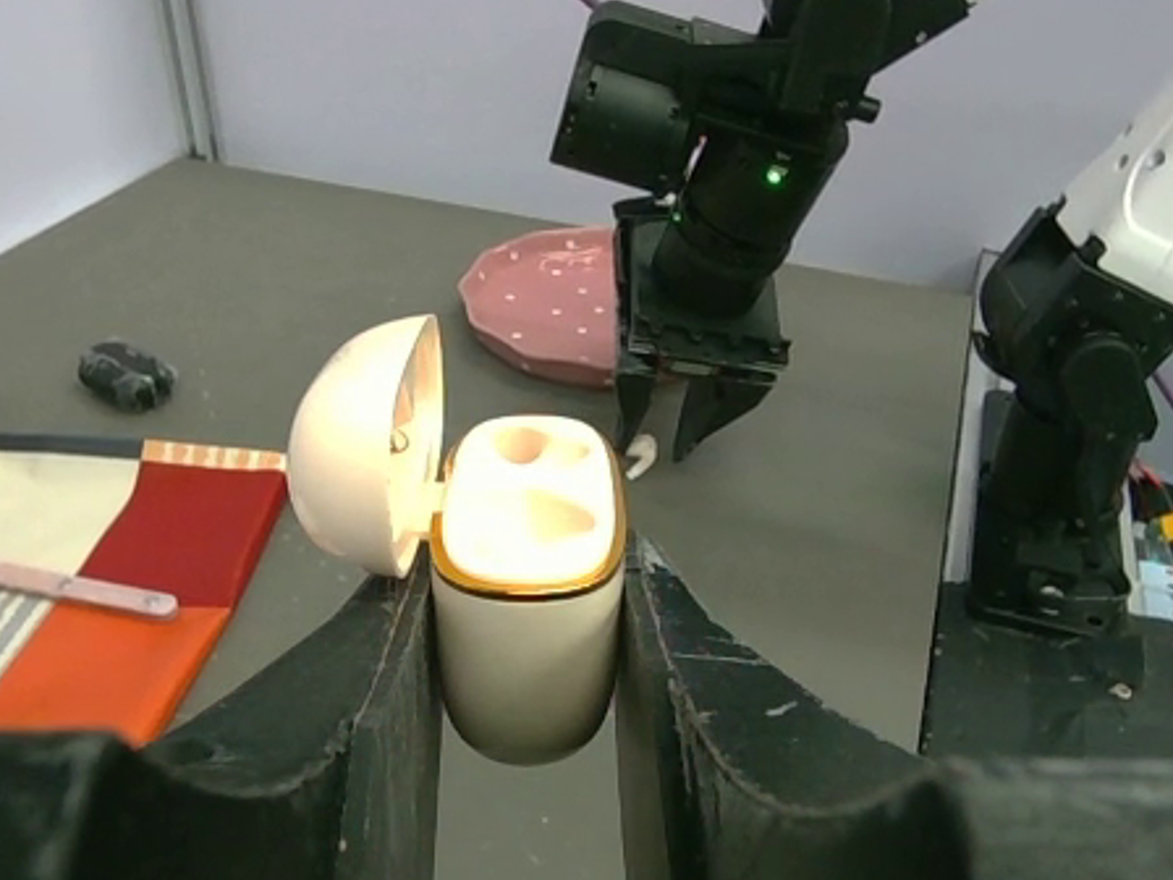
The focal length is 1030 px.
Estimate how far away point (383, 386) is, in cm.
11.3
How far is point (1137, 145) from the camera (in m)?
0.43
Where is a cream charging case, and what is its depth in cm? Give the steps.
Pixel: (519, 517)
Edge pixels: (347, 343), (612, 691)
Size in the image = √((612 − 347)² + (691 − 343)²) = 437 px
Actual size ≈ 5.1 cm
Depth = focal length × actual size ÷ size in the image = 1030 × 5.1 ÷ 437 = 12.0 cm
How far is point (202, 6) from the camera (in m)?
0.94
